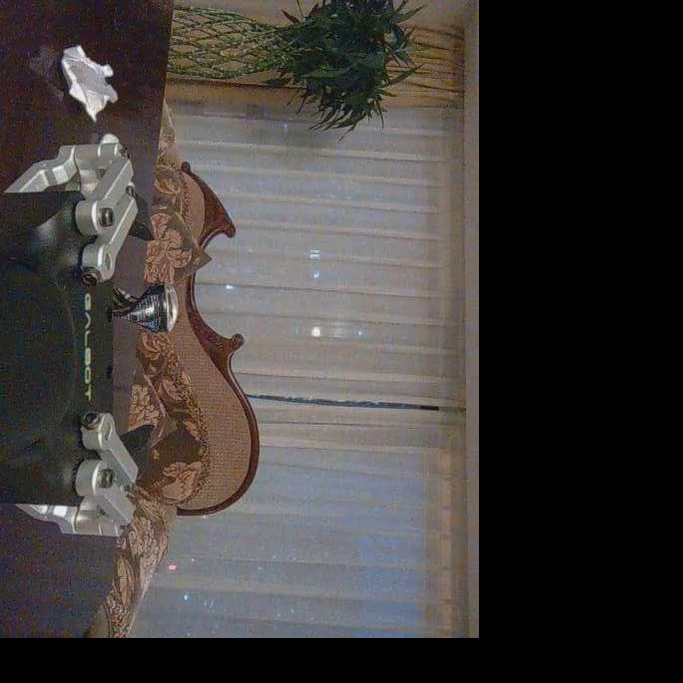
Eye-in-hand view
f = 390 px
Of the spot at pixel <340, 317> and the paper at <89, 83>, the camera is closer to the paper at <89, 83>.
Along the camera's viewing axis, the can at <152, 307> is 0.4 m out.
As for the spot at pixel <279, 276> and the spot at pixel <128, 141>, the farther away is the spot at pixel <279, 276>.
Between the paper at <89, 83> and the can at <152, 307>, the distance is 0.2 m.
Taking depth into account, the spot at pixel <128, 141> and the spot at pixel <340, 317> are 2.2 m apart.
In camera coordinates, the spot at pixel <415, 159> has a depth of 2.7 m.
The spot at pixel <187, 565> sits 2.4 m from the camera.
